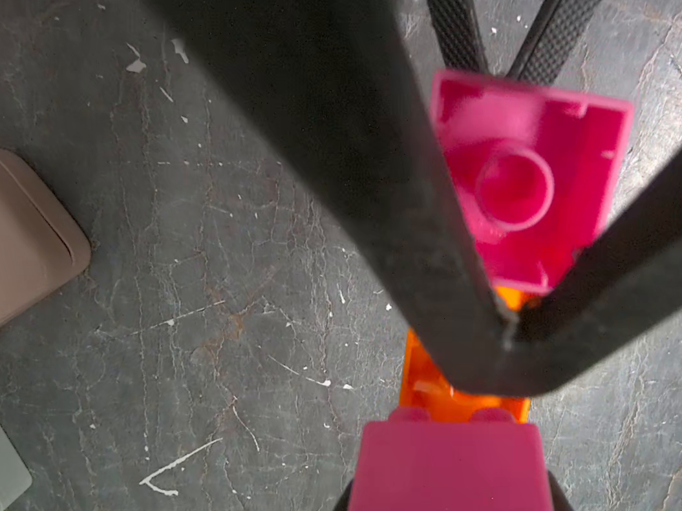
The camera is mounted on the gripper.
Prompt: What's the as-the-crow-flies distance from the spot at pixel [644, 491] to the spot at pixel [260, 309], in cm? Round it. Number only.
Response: 25

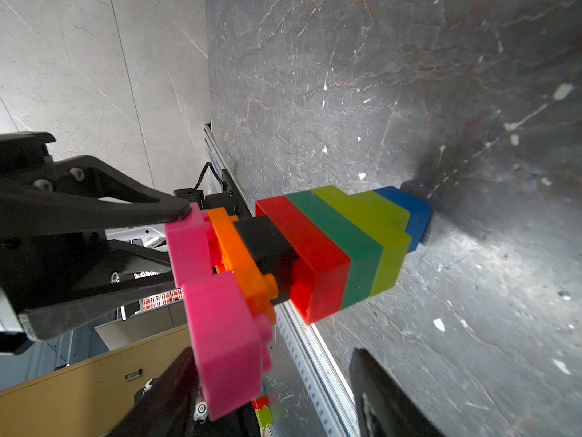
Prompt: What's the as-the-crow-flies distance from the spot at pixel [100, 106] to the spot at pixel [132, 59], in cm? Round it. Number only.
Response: 14

